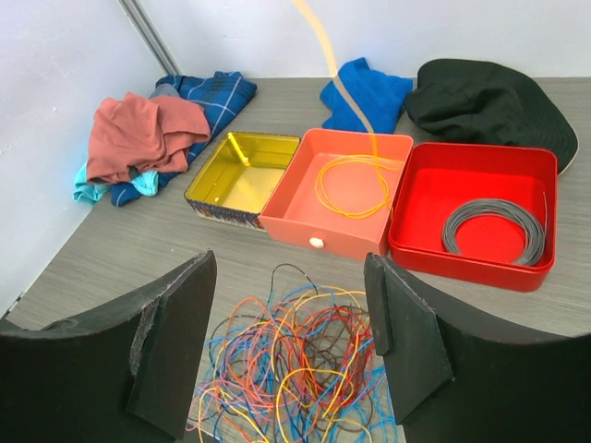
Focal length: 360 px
Can the camera see the yellow tin right now? Yes
Do you see a blue cloth anywhere? Yes
Find a red tray. Give the pixel, then the depth in inches. Not visible? Then just say missing. (461, 264), 17 inches
